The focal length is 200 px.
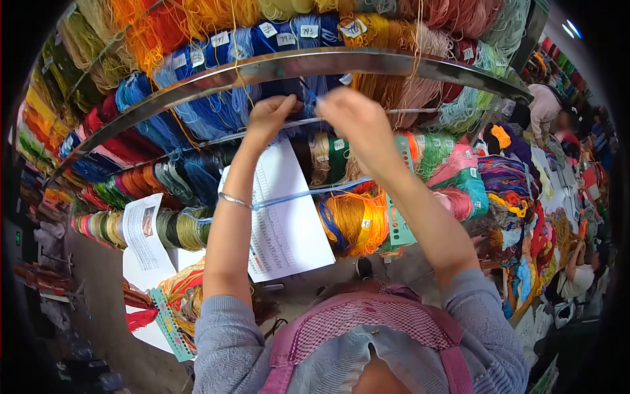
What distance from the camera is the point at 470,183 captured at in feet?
1.316

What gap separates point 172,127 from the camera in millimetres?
336

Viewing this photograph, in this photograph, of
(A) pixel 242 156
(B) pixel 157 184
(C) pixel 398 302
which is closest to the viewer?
(C) pixel 398 302

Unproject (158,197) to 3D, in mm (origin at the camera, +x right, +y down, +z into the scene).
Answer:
(-522, -3, 550)

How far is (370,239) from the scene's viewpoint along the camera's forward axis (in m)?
0.459

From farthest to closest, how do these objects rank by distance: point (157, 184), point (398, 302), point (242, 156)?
point (157, 184) > point (242, 156) > point (398, 302)

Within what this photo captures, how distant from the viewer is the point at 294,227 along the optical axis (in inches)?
17.42

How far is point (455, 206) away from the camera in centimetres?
39.7

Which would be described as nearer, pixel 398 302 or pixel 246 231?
pixel 398 302

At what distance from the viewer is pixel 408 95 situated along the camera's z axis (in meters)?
0.309

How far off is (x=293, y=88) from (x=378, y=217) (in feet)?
1.029

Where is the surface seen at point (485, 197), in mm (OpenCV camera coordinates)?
(447, -2, 384)

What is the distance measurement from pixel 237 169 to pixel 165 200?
0.544m

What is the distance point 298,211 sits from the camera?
0.449 metres

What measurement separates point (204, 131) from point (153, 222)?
1.218 feet

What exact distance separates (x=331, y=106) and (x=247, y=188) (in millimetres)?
192

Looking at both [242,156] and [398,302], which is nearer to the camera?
[398,302]

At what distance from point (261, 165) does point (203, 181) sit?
8.46 inches

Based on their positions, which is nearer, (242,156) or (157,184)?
(242,156)

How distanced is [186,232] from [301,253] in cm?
31.8

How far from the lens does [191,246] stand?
0.488 meters

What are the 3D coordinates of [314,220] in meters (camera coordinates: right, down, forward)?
(0.007, 0.047, 0.444)

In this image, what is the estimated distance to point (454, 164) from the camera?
1.459 feet
